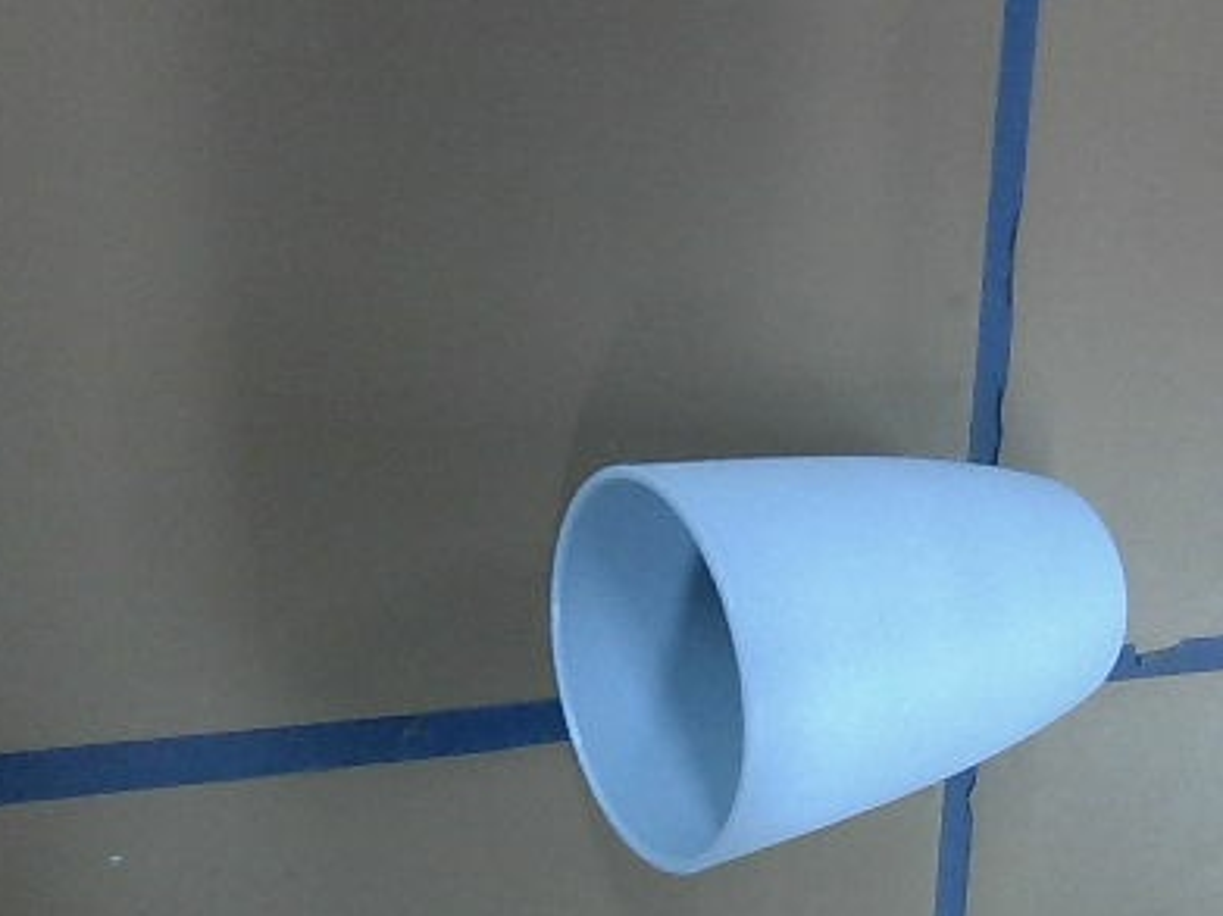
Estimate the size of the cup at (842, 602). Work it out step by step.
Real size ≈ 12.1 cm
Endpoints: (561, 702), (1092, 515)
Apparent size = √((1092 − 561)² + (702 − 515)²) = 563 px
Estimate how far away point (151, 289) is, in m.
0.27
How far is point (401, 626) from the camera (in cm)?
30.2
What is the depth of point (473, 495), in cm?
30.5
